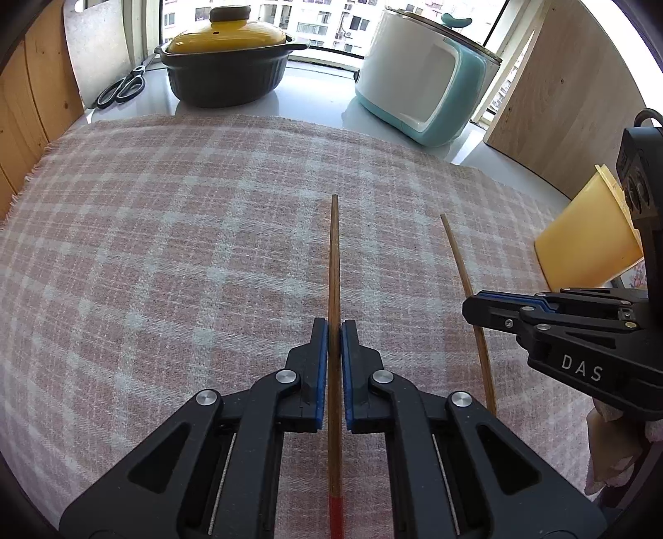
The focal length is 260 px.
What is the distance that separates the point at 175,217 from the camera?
0.155 meters

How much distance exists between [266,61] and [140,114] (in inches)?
6.79

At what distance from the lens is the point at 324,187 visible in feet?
0.651

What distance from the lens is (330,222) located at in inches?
7.18

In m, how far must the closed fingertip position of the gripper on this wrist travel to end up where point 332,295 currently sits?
0.018

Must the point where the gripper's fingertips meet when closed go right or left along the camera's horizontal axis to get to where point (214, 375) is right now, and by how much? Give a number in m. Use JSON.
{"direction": "left", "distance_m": 0.063}

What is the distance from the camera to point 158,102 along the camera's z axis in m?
0.228

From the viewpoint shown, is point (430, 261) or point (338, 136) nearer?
point (430, 261)

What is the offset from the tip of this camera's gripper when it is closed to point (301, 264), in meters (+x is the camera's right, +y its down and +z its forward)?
(-0.020, -0.033, 0.030)

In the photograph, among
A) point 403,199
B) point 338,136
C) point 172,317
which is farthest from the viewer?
point 338,136

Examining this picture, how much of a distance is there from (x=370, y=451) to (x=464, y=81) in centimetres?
29.7

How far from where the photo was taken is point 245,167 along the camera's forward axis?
19.1 cm

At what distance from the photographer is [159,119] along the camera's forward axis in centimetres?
20.4

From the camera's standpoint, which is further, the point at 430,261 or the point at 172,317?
the point at 430,261

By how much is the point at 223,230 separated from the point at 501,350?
8.96 inches

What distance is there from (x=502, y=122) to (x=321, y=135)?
1.093 feet

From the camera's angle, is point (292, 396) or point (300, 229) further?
point (300, 229)

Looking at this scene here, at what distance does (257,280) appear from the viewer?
149 mm

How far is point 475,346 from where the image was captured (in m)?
0.160

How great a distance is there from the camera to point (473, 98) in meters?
0.181

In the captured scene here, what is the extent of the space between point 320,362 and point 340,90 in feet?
1.200

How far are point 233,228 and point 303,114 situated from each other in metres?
0.176

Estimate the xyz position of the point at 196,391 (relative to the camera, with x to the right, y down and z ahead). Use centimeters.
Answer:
(-7.3, 6.9, 11.0)

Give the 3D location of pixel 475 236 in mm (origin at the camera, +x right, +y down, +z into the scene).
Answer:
(137, -24, 216)

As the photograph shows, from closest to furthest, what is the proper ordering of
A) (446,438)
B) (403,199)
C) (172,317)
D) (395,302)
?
(446,438)
(172,317)
(395,302)
(403,199)

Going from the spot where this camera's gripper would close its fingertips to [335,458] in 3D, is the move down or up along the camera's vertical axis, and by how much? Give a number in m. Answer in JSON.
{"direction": "down", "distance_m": 0.062}

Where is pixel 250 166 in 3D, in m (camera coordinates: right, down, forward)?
(-0.067, -0.079, 0.193)
